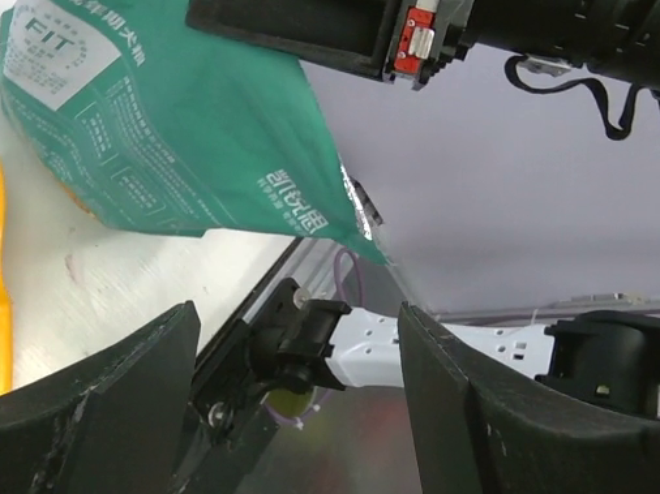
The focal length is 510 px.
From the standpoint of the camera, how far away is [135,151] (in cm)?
26.4

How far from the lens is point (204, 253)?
1.867ft

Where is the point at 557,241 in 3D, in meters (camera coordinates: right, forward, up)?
(0.305, 0.689, 0.007)

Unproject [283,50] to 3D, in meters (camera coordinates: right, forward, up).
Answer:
(-0.017, 0.192, 0.074)

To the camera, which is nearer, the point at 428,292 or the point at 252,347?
the point at 252,347

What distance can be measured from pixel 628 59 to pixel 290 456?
1.839 ft

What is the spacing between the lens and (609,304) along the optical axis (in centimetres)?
71.7

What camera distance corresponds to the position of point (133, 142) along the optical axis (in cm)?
26.1

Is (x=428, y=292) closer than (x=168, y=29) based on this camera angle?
No

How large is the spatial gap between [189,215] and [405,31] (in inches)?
6.12

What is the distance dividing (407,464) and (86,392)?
0.765 m

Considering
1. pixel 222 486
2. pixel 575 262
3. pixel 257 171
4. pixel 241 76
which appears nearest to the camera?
pixel 241 76

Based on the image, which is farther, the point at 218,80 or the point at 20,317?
the point at 20,317

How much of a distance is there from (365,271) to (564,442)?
71.9cm

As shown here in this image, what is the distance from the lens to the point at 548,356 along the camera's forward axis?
387mm

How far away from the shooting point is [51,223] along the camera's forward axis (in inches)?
17.84

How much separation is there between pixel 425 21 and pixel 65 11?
0.176 metres

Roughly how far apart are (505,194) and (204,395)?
0.449m

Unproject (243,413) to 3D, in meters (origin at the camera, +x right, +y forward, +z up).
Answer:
(-0.099, 0.575, -0.189)

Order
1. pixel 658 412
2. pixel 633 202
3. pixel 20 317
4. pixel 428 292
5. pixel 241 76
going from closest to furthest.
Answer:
1. pixel 241 76
2. pixel 658 412
3. pixel 20 317
4. pixel 633 202
5. pixel 428 292

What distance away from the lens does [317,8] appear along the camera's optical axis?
18.8cm

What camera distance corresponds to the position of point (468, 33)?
0.185 m

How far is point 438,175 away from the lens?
27.54 inches
